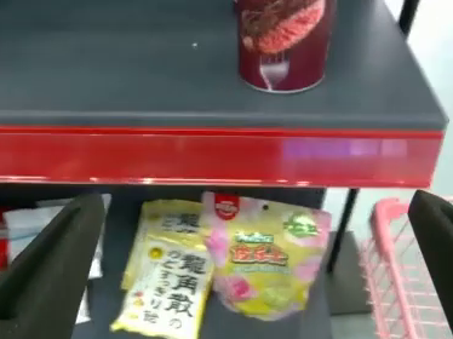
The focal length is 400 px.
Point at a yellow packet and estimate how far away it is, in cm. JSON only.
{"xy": [264, 235], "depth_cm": 52.7}
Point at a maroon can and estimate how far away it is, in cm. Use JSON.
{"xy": [286, 26], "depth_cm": 24.7}
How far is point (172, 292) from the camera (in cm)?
63.2
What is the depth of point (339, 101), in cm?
27.5
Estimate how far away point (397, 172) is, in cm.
27.2
